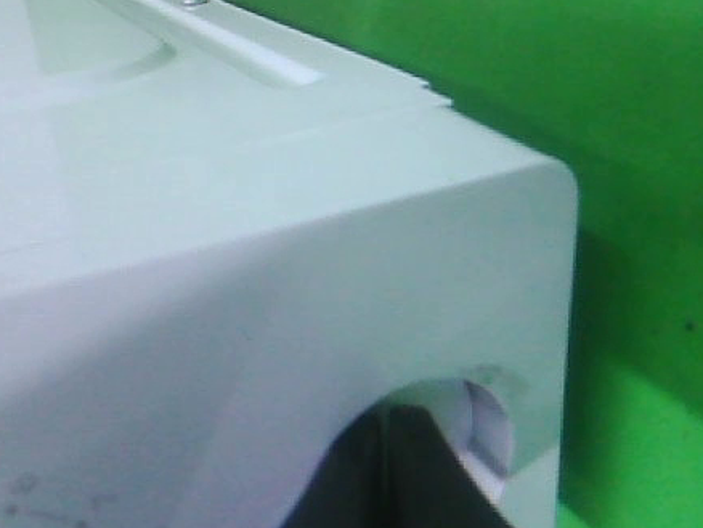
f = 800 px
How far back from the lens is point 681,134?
Maybe 11.1 cm.
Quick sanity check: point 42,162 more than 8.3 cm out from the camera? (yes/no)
yes
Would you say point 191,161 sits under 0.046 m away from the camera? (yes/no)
no
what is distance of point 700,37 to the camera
10.5 cm.
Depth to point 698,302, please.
Around 11.5 cm.
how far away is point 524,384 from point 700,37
5.4 cm or so.
